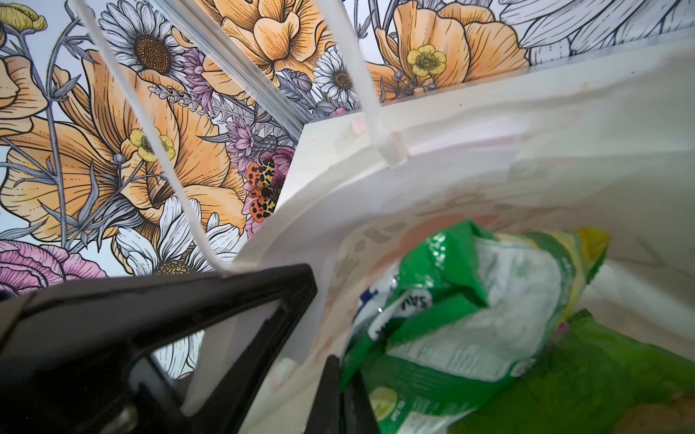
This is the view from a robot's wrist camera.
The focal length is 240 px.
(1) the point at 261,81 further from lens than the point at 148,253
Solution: Yep
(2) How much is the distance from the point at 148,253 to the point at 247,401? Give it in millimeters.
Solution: Approx. 479 millimetres
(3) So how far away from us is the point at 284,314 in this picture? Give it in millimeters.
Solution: Approx. 98 millimetres
